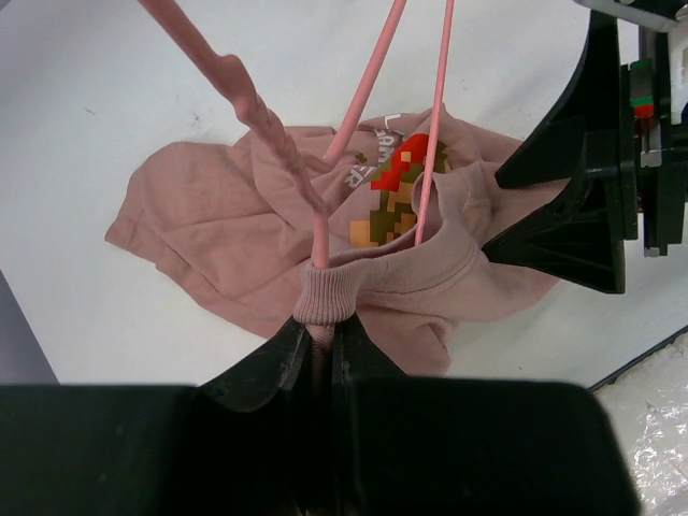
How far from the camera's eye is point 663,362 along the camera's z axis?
1.046 ft

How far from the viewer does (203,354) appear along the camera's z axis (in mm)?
408

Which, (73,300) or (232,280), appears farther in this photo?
(73,300)

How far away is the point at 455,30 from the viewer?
375 millimetres

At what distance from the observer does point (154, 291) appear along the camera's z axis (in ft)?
1.396

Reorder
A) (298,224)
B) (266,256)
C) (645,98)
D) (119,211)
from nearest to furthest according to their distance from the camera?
(645,98) < (298,224) < (266,256) < (119,211)

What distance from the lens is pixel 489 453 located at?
31 millimetres

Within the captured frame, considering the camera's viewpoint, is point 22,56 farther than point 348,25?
Yes

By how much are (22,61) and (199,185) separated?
1.025 ft

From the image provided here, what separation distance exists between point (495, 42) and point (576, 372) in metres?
0.289

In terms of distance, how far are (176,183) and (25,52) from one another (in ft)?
0.972

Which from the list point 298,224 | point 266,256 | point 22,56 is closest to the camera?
point 298,224

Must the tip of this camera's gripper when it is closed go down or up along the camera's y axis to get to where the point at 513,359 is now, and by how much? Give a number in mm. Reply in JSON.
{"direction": "down", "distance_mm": 61}

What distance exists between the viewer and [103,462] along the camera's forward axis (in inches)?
1.22

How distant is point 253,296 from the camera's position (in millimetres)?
399

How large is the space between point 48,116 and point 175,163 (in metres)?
0.213

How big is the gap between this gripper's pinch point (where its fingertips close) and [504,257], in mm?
149

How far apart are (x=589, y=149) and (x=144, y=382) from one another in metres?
0.425

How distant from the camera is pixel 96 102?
0.460 meters

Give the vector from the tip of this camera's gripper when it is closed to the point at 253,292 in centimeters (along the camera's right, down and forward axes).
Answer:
(-7.6, 1.0, 25.0)

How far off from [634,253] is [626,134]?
21.4cm

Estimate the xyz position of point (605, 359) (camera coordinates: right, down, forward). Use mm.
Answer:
(211, 75, 329)

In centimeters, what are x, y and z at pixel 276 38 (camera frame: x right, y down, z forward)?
(-6.2, -22.6, 41.5)

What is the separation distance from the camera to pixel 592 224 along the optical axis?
196 mm

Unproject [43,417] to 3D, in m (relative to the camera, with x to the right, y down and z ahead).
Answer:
(-0.023, 0.012, 0.033)

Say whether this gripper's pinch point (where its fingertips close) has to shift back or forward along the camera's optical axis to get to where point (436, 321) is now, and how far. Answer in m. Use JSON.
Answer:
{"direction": "forward", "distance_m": 0.050}

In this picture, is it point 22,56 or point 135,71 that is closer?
point 135,71
